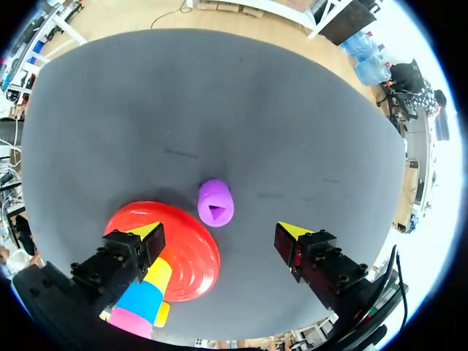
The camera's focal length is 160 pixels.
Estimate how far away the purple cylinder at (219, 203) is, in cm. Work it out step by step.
Real size ≈ 3.0 cm
Opposite edges: (197, 203), (233, 203)
Size in the image = 233 - 197 = 36 px
Distance = focal length × real size / size in the image = 160 × 3.0 / 36 = 13.3 cm
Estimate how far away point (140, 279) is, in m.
0.065
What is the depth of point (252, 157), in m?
0.177
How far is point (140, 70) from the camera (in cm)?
15.0
